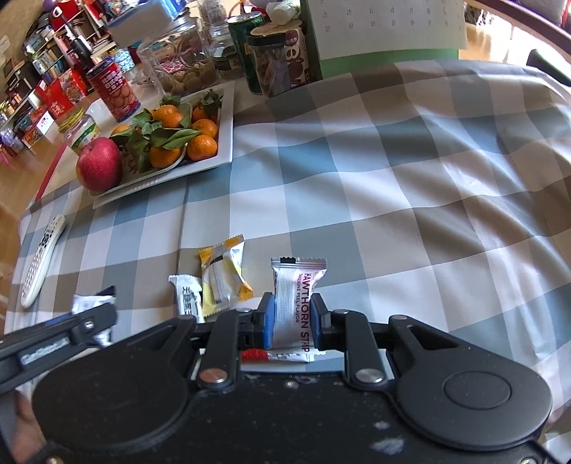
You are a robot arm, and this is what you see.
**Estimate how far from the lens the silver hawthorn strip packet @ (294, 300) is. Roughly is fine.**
0.14 m.

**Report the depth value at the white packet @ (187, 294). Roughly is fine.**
Its depth is about 0.22 m.

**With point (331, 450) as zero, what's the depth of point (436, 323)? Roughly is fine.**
By about 0.16 m.

